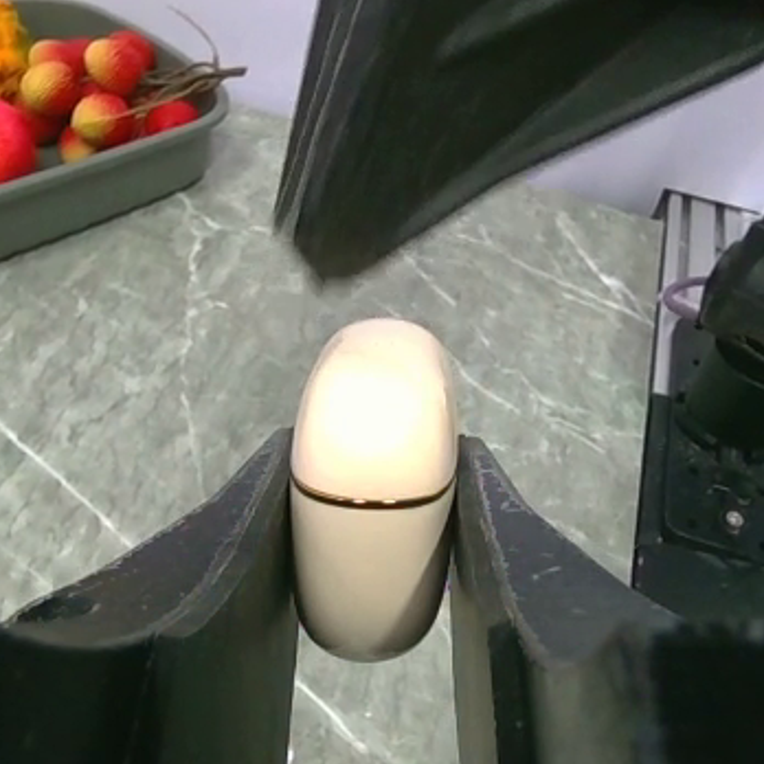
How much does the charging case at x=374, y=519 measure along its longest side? 4.9 centimeters
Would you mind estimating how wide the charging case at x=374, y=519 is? 2.1 centimeters
